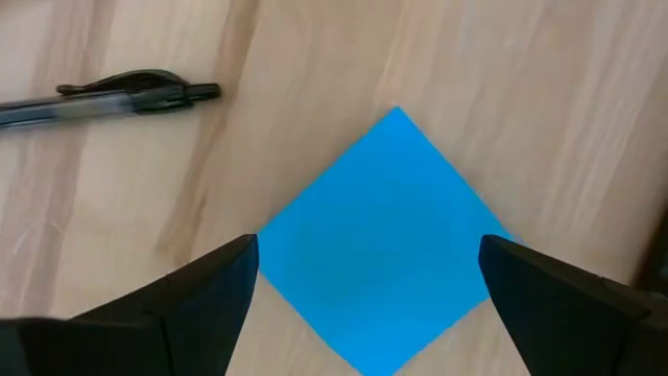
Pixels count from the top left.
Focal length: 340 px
How far back from the lens is the point at x=108, y=49 in inches? A rough figure will do. -> 5 inches.
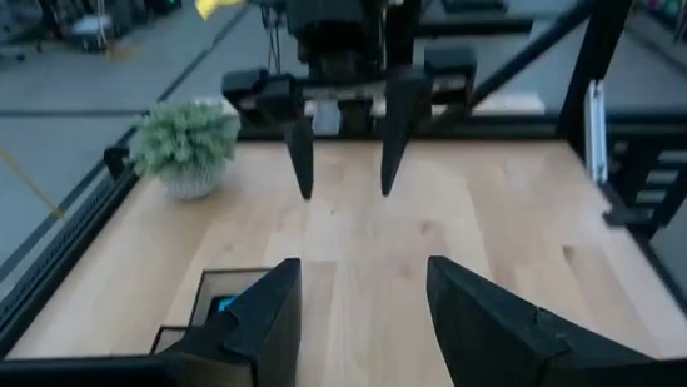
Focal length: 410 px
How far back from the lens is the point at x=65, y=6 in inches? A rough figure will do. -> 164 inches.
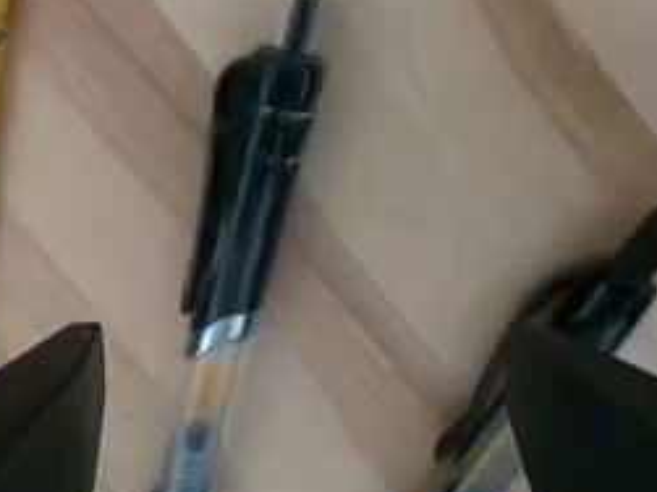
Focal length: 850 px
How far back from the lens is the point at x=569, y=27 in inches? A rough figure will do. -> 5 inches.
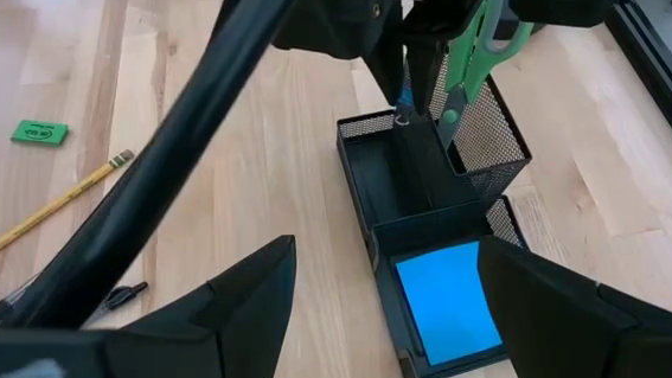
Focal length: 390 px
How far back from the lens is the point at x=164, y=55 in inches? A rough figure will do. -> 16 inches.
